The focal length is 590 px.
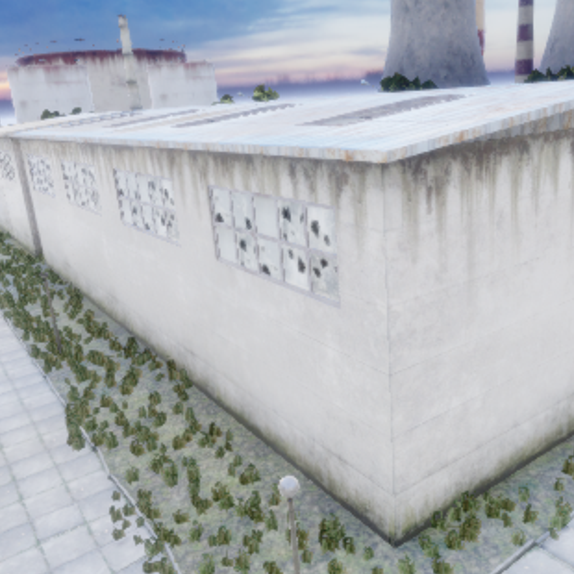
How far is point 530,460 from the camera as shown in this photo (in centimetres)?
1432

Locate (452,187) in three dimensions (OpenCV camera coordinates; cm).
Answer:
(312, -185, 1082)

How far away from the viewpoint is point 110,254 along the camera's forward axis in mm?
25357

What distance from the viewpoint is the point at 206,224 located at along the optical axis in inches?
645

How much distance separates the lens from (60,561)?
12940mm

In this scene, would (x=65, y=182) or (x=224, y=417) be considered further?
(x=65, y=182)

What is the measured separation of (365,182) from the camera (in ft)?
33.6

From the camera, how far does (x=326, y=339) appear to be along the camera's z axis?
41.1 feet

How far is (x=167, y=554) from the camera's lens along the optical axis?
499 inches

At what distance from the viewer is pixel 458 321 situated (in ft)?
38.4

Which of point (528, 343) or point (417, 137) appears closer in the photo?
point (417, 137)

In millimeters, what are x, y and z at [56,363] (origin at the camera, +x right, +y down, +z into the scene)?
(-8377, 2814, 22563)

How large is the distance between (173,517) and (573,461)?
9740 mm

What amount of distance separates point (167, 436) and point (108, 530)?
3.89 meters

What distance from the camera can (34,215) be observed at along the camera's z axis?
40.2 meters

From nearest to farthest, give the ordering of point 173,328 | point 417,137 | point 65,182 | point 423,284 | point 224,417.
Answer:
1. point 417,137
2. point 423,284
3. point 224,417
4. point 173,328
5. point 65,182

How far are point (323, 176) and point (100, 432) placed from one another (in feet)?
34.4

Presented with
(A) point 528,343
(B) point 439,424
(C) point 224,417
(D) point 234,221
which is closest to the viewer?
(B) point 439,424

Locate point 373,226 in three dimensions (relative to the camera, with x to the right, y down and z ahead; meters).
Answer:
(1.55, -1.07, 10.36)

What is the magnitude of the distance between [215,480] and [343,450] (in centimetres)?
388

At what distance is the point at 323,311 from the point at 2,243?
3983 cm

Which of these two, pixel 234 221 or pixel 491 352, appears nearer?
pixel 491 352

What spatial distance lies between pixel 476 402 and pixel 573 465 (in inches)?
132
